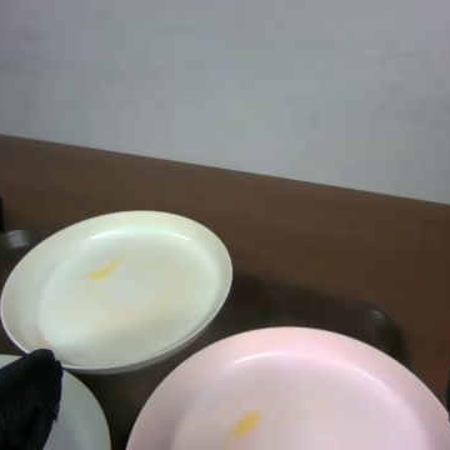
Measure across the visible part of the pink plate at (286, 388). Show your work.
Physical span ≈ 17.2 cm
Opposite edges: (158, 388), (425, 388)
Span in the image = 425 - 158 = 267 px
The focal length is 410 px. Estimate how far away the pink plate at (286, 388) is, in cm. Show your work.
Depth = focal length × physical span / span in the image = 410 × 17.2 / 267 = 26.4 cm
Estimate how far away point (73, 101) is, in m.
0.671
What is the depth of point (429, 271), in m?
0.440
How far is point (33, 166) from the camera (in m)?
0.625
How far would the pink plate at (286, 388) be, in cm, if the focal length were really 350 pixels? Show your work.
Depth = focal length × physical span / span in the image = 350 × 17.2 / 267 = 22.5 cm
